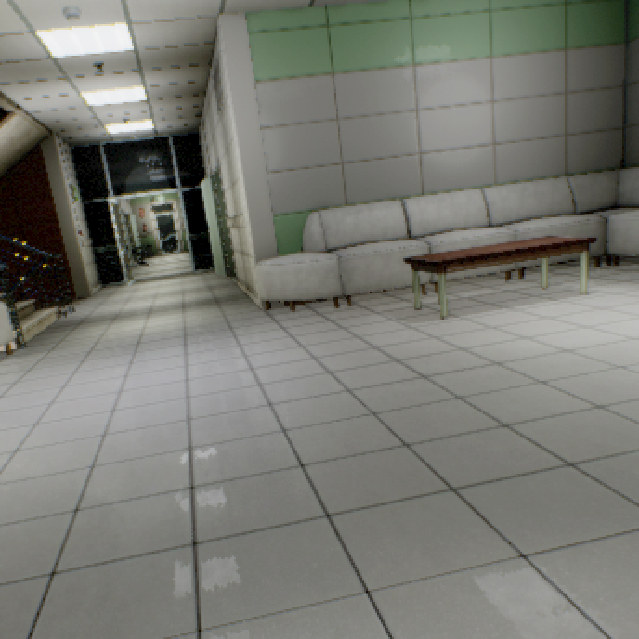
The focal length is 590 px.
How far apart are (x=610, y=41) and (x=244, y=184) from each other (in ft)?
16.3

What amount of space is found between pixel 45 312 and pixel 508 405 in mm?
7703

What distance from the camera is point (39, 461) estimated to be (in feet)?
10.1

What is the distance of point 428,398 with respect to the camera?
338 cm

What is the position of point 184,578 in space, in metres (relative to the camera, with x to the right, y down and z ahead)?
(-0.45, 0.86, 1.85)

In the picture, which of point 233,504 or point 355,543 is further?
point 233,504

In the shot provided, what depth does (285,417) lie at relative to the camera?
3347mm

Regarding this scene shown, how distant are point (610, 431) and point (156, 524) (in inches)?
78.2

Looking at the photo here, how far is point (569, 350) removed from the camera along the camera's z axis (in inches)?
158

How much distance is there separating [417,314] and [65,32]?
487 centimetres

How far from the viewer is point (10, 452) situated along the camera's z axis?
10.8ft

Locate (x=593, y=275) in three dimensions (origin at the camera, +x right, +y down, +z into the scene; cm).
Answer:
(307, -44, 695)

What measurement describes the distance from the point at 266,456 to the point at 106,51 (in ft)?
21.7

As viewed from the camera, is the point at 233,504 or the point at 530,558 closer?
the point at 530,558

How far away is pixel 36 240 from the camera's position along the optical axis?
1238 cm

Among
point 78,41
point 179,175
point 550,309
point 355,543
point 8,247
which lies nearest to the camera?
point 355,543

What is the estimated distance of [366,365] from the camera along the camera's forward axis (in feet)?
14.0

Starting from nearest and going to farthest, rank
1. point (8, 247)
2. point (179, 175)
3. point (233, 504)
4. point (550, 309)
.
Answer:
point (233, 504) < point (550, 309) < point (8, 247) < point (179, 175)

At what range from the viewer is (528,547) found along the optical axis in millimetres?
1826

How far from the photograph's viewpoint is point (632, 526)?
1880mm

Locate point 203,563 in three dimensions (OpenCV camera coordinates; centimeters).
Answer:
(-40, 84, 192)

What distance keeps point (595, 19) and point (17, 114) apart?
846 centimetres

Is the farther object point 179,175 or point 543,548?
point 179,175
